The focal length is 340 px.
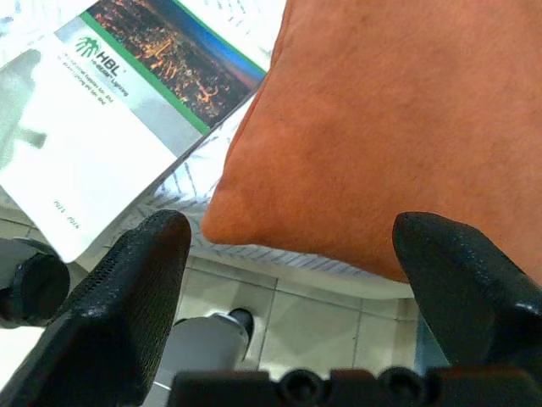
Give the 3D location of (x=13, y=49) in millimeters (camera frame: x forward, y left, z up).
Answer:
(336, 251, 149)

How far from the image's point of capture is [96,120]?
31.9 cm

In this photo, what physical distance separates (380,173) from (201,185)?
0.554ft

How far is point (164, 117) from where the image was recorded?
1.050 ft

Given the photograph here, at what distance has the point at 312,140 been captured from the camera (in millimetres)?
212

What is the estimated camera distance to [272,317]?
0.695 meters

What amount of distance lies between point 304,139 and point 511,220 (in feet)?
0.442

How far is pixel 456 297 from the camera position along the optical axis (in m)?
0.072

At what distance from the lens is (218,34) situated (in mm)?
348

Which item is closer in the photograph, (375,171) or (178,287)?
(178,287)

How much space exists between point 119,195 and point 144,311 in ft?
0.875

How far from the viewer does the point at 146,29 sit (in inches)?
13.74

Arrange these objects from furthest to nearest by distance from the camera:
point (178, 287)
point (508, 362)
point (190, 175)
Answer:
point (190, 175) > point (178, 287) > point (508, 362)

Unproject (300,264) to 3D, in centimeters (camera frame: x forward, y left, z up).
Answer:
(36.7, -3.1, -6.6)

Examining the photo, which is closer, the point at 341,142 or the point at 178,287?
the point at 178,287

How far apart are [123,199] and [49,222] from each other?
7.1cm

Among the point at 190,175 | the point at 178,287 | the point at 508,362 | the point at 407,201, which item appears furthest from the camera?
the point at 190,175

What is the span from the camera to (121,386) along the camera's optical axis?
6.4 centimetres

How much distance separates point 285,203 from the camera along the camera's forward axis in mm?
208

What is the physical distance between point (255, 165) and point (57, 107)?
0.743 feet

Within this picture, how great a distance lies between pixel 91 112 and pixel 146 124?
54mm

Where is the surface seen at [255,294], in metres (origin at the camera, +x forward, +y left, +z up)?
(0.707, 0.032, -0.190)
